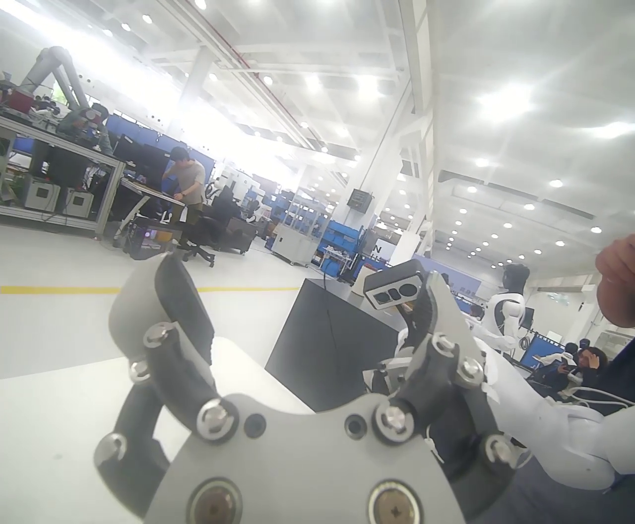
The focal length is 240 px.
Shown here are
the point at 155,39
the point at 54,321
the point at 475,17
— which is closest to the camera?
the point at 54,321

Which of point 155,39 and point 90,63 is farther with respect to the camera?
point 155,39

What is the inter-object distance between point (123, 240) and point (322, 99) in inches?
232.30

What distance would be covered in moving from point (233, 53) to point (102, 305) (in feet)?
21.714

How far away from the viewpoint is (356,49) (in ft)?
13.723

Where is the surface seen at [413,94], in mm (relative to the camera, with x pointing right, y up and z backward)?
(2158, 3432, -4713)

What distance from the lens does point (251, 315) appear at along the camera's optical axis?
255.6 centimetres

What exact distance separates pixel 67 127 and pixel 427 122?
6.281 meters

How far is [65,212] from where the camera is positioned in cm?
227.6

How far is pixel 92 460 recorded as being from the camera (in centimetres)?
31.1

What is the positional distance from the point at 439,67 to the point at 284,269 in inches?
192.41

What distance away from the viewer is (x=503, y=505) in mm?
448

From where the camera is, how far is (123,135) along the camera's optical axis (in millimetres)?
2643

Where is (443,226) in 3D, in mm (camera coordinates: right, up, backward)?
(4041, 1057, -7030)

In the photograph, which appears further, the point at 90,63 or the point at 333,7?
the point at 90,63

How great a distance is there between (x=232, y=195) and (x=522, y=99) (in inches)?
211.42

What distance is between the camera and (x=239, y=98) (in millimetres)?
6687

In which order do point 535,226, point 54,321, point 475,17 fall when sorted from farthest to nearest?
point 535,226
point 475,17
point 54,321

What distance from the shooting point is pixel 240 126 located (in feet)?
22.926

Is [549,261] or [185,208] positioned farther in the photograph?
[549,261]

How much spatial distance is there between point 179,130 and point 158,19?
7.611 feet

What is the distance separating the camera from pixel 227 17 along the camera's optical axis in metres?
4.599

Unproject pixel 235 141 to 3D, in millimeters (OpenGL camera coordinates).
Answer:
(-2102, 3453, -6710)
